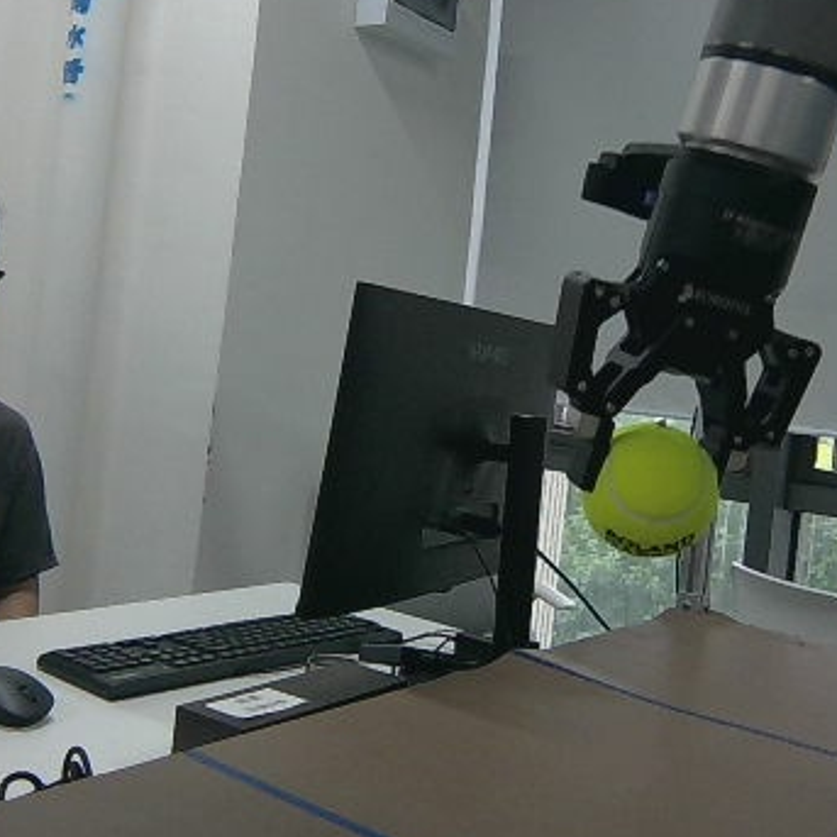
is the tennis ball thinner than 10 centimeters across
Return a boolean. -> True
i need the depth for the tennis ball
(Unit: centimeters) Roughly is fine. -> 55 centimeters
